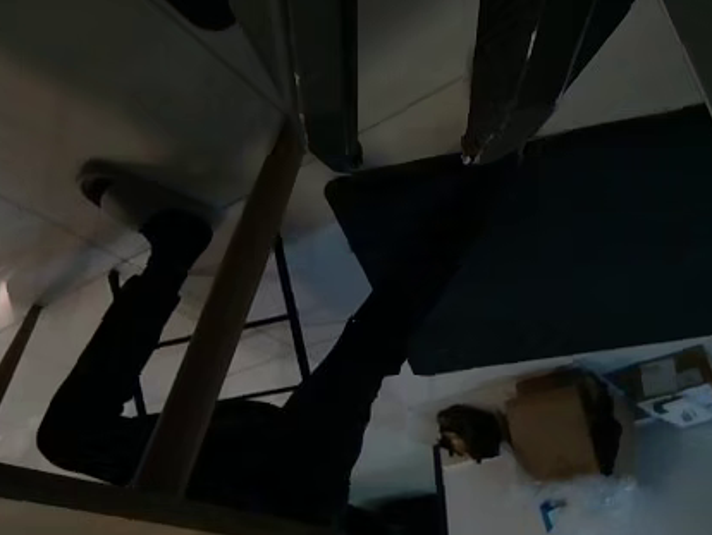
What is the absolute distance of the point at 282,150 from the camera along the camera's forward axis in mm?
865

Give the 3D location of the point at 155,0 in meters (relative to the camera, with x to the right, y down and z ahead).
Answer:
(-0.282, -0.375, 0.958)

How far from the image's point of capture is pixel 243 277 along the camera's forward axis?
0.771 meters

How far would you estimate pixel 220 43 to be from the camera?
102.1 centimetres

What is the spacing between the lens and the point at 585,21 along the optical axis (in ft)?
0.241

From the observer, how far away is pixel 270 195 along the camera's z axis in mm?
830

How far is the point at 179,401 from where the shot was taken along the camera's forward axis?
2.254ft

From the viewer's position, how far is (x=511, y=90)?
0.278ft

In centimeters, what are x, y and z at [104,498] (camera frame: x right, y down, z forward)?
(-18.0, 16.5, 49.7)

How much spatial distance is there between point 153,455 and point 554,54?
0.654 metres

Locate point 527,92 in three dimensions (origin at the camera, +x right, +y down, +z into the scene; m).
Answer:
(0.021, -0.021, 0.084)

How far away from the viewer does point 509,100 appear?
86 mm

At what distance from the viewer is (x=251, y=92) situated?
1100 millimetres
